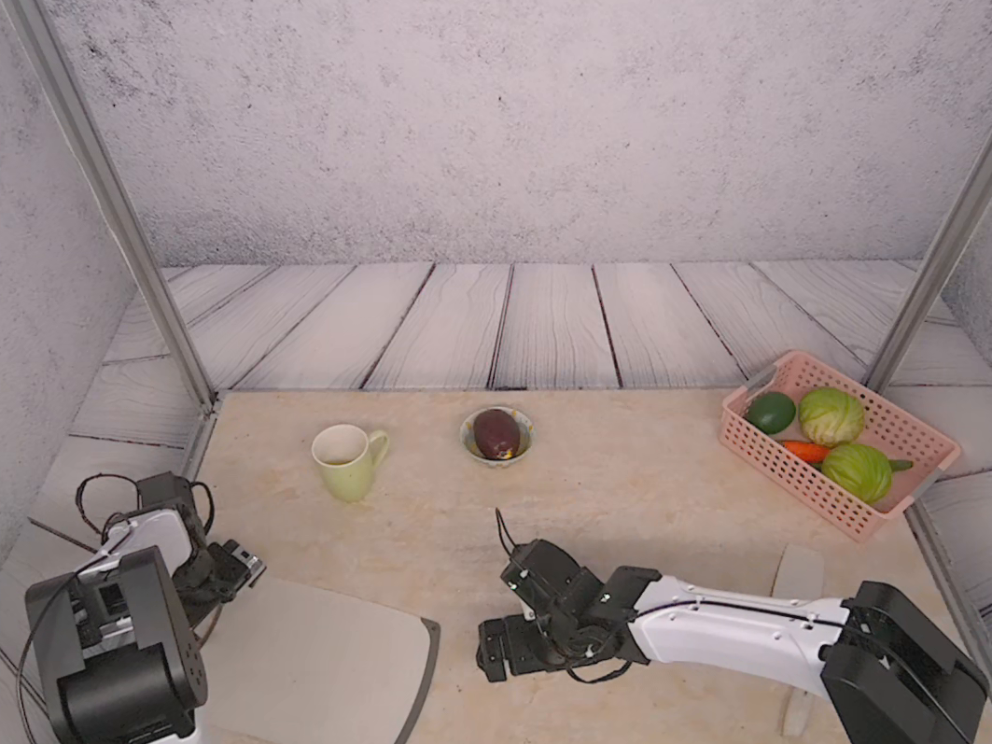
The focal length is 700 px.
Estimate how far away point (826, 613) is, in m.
0.512
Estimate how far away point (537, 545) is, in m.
0.697
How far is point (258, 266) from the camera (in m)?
1.087
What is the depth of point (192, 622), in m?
0.849
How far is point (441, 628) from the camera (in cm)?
95.5
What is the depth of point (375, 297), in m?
1.120
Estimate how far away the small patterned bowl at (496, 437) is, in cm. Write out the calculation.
Endpoints: (460, 437), (533, 437)
Real span ≈ 11.6 cm
Span in pixels = 533 - 460 = 73 px
Depth = focal length * real span / span in pixels = 700 * 11.6 / 73 = 111.2 cm
